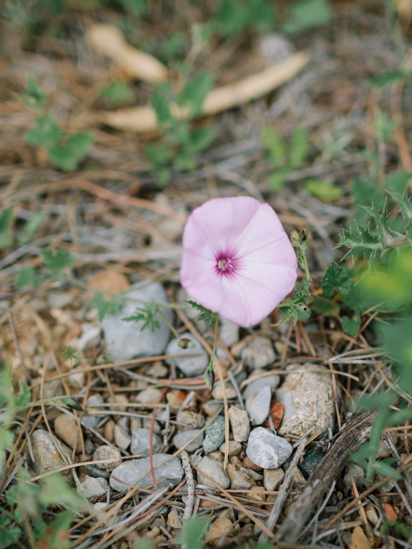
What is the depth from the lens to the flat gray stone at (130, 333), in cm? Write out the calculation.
Edges: (144, 286), (144, 356)
Actual size across the view ~ 2.7 cm
Size in the image = 356 - 286 = 70 px
Focal length ~ 890 px
Distance from the camera = focal length * actual size / size in the image = 890 * 2.7 / 70 = 34.3 cm
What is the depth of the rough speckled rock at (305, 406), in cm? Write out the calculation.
Edges: (296, 364), (296, 440)
Actual size across the view ~ 2.7 cm
Size in the image = 440 - 364 = 76 px
Distance from the camera = focal length * actual size / size in the image = 890 * 2.7 / 76 = 31.6 cm
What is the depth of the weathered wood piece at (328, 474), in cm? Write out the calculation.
Edges: (370, 410), (279, 541)
Actual size across the view ~ 5.3 cm
Size in the image = sqrt((370 - 279)**2 + (541 - 410)**2) = 160 px
Distance from the camera = focal length * actual size / size in the image = 890 * 5.3 / 160 = 29.5 cm
